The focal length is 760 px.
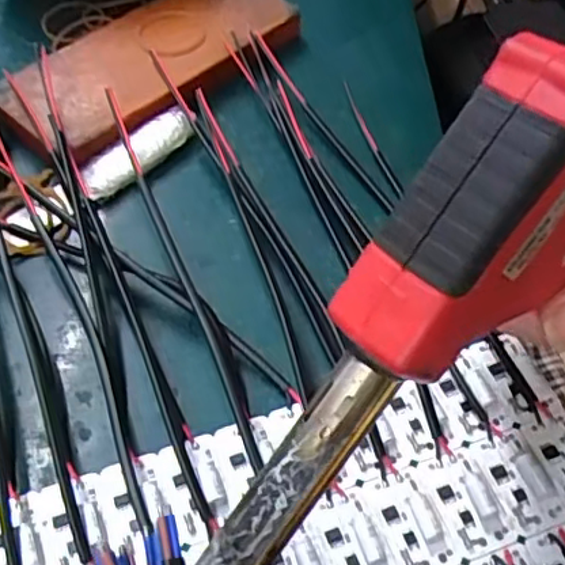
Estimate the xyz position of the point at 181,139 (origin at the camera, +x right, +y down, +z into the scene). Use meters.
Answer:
(-0.045, -0.064, 0.341)

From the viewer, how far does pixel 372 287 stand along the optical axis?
7.03 inches

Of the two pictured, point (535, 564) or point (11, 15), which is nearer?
point (535, 564)

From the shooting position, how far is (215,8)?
380mm

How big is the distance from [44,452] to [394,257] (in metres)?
0.148

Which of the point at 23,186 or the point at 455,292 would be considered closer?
the point at 455,292

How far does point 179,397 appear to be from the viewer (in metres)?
0.271

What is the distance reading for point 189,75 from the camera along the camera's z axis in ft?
1.170

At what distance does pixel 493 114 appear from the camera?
0.170 metres

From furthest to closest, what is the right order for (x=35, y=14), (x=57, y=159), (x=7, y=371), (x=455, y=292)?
(x=35, y=14)
(x=57, y=159)
(x=7, y=371)
(x=455, y=292)

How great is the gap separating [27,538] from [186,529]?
0.159 feet

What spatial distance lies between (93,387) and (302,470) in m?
0.111

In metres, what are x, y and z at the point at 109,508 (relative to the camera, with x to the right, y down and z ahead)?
(-0.056, 0.073, 0.243)

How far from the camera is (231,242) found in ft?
1.029

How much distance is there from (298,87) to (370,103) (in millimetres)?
36

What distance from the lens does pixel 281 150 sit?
0.338 meters

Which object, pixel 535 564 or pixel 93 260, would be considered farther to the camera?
pixel 93 260

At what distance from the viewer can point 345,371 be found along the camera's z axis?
0.188 metres

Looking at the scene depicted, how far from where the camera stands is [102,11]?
1.293ft

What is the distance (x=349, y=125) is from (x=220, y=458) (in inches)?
7.06

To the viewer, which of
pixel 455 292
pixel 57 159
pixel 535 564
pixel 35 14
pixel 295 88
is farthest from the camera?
pixel 35 14

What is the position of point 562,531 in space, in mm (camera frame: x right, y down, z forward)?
(89, 79, 240)

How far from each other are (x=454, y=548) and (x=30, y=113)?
0.810 feet
